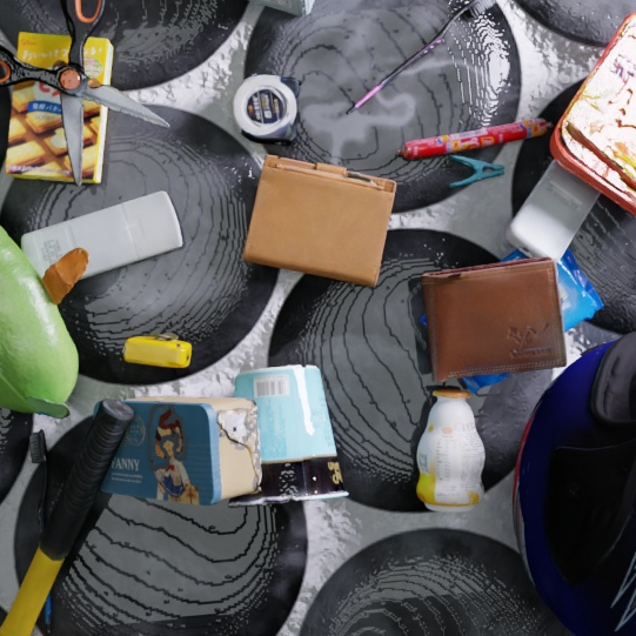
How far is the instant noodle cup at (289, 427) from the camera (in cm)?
98.5
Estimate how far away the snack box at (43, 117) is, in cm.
103.8
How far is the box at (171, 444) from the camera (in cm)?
95.8
